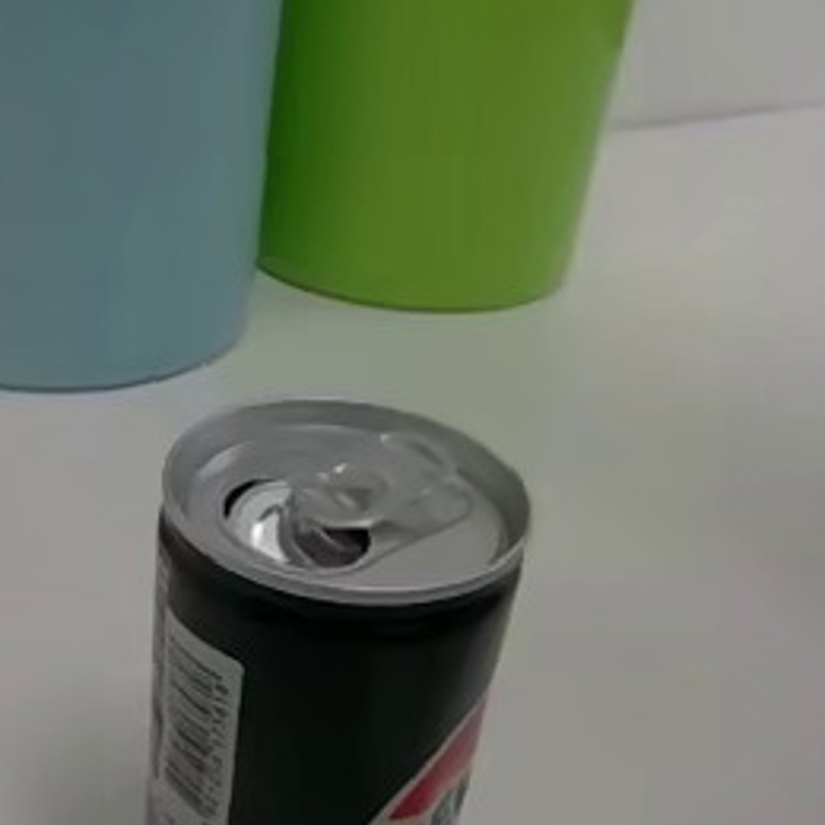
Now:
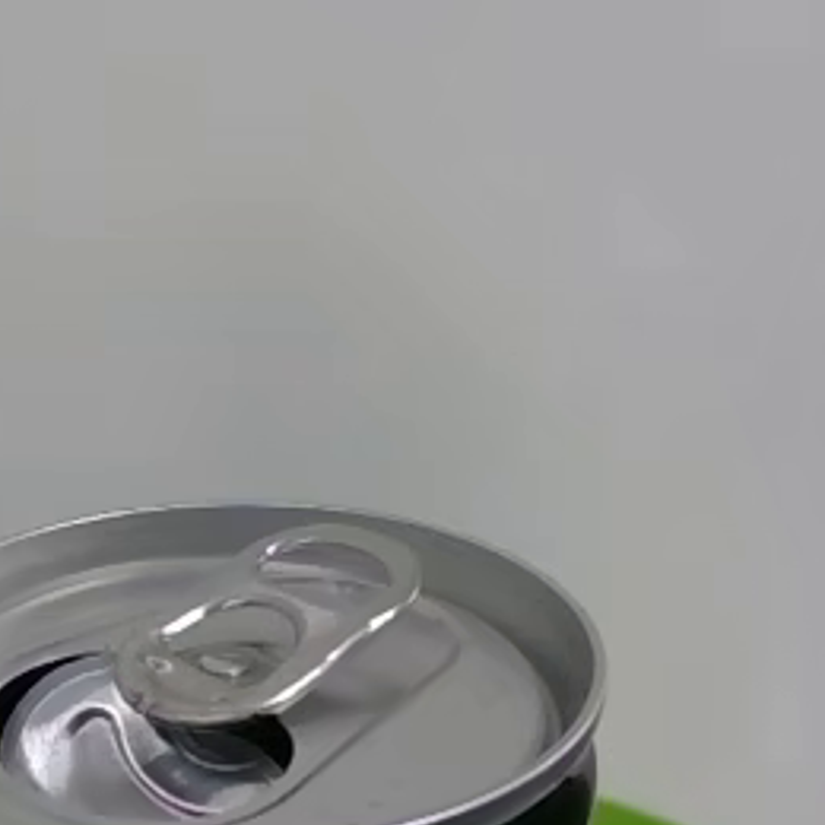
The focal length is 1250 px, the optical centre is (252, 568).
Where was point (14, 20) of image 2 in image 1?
out of view
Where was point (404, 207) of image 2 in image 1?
out of view
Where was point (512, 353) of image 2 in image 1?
out of view
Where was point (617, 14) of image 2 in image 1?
out of view
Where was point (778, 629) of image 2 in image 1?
out of view
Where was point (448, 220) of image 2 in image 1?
out of view
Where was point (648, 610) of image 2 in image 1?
out of view
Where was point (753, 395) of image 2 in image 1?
out of view
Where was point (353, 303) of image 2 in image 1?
out of view
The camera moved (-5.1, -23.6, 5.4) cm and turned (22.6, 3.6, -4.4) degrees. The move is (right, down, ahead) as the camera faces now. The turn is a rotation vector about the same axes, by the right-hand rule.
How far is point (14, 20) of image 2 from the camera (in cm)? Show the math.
In image 1: out of view, so can't triangulate
Estimated depth ~ 35.1 cm
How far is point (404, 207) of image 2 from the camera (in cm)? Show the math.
In image 1: out of view, so can't triangulate
Estimated depth ~ 44.5 cm
